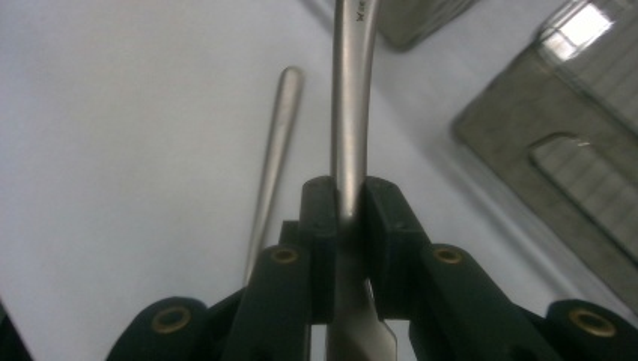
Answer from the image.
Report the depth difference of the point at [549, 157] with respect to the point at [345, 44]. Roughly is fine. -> About 5 cm further away.
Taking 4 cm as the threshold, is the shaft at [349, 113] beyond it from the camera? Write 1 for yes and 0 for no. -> 1
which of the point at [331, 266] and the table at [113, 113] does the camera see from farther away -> I'd go with the table at [113, 113].
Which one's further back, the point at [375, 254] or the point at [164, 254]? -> The point at [164, 254] sits farther back.
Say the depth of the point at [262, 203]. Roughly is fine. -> 17 cm.
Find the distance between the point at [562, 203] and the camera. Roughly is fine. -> Roughly 15 cm.
